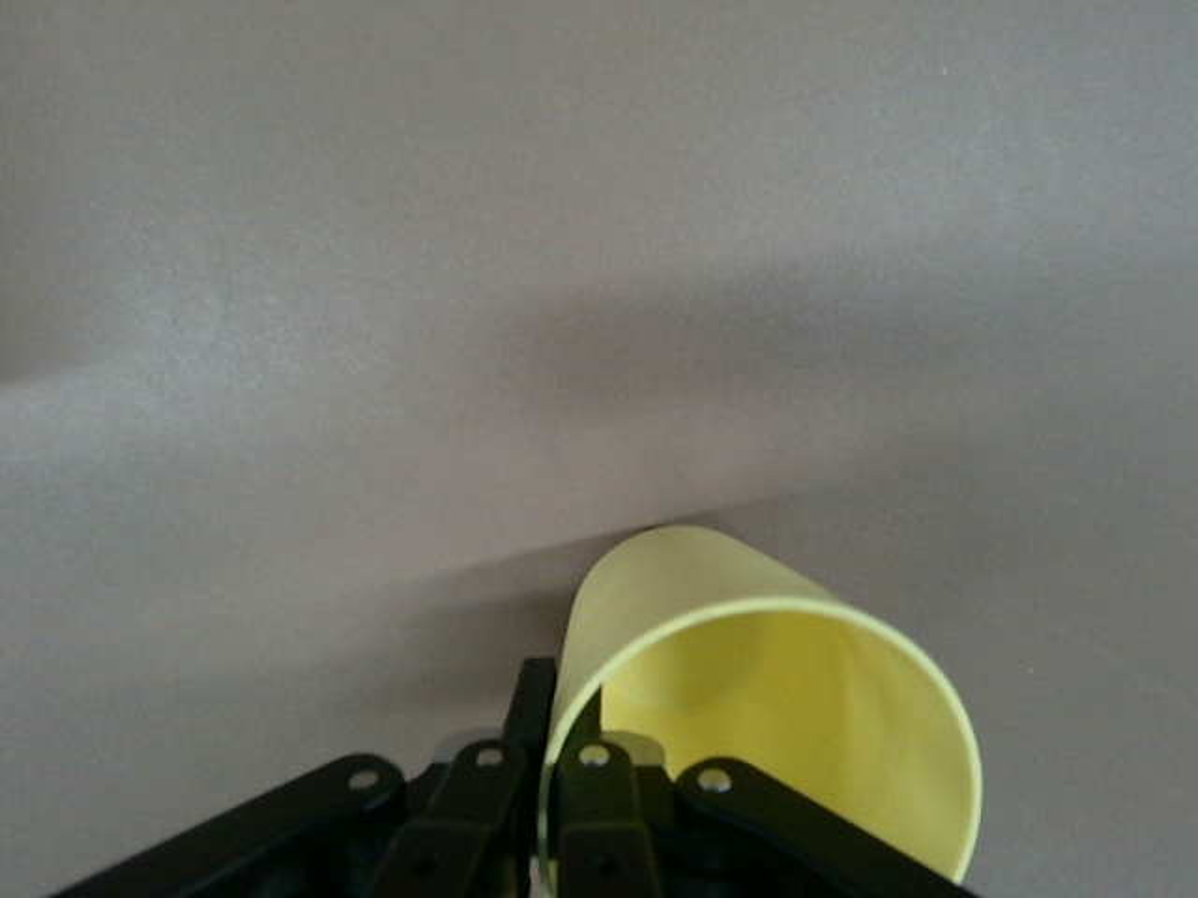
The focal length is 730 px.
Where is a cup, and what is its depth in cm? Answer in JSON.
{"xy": [749, 693], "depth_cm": 19.6}
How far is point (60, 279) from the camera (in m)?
0.17
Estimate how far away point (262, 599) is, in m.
0.19
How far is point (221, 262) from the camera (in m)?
0.17
